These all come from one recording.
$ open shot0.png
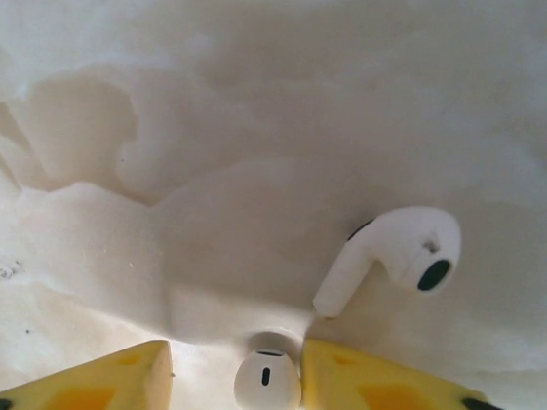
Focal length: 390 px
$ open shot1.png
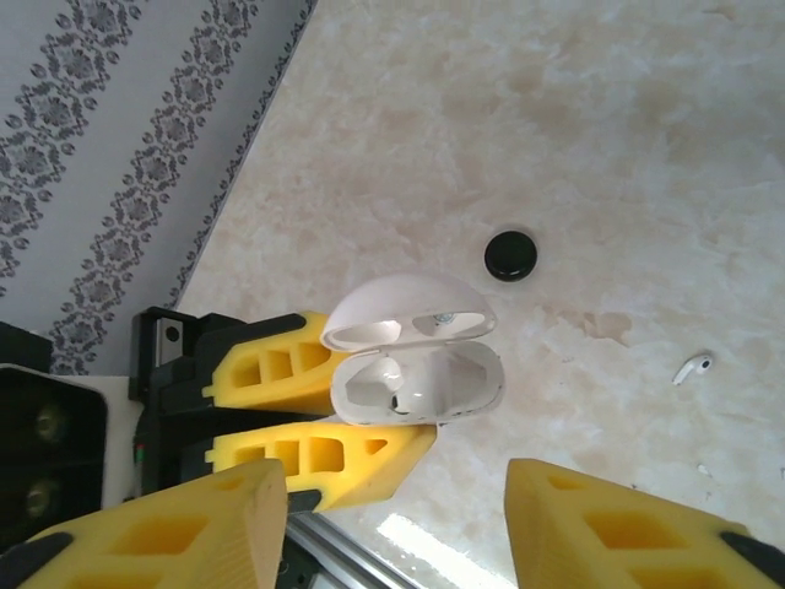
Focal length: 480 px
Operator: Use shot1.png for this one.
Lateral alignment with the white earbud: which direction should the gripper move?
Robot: right
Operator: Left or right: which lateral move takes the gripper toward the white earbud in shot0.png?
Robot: right
